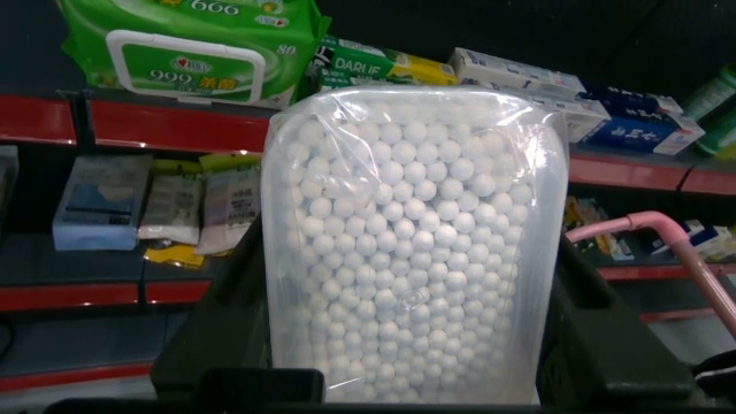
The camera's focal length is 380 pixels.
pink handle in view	yes
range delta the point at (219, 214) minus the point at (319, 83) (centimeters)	32.5
